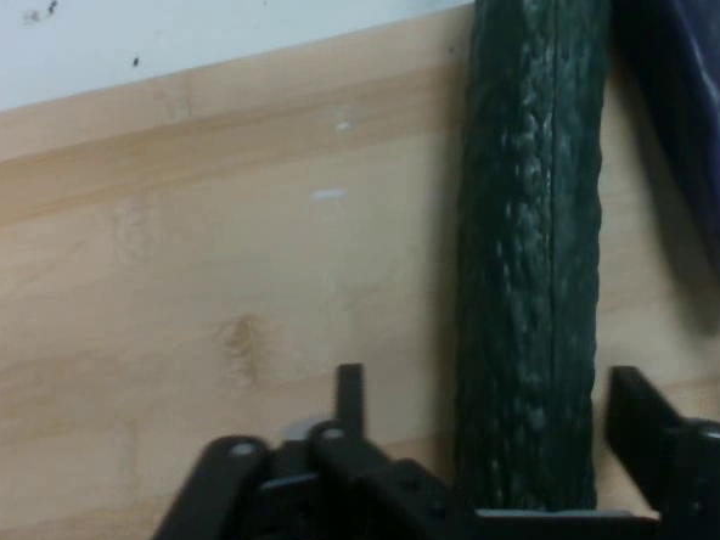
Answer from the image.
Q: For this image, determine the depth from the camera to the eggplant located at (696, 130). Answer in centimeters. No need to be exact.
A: 20
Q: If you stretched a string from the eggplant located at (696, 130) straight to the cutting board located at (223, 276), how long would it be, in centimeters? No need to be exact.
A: 14
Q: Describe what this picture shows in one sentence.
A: A long dark green cucumber lies on a light wooden board next to a shiny dark purple object, with black gripper parts at the bottom of the view.
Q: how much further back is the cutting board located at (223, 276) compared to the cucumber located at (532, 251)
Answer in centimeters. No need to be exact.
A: 4
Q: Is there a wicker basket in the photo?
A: No, there is no wicker basket in the photo.
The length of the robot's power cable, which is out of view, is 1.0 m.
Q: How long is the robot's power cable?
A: The robot's power cable is 1.0 m long.
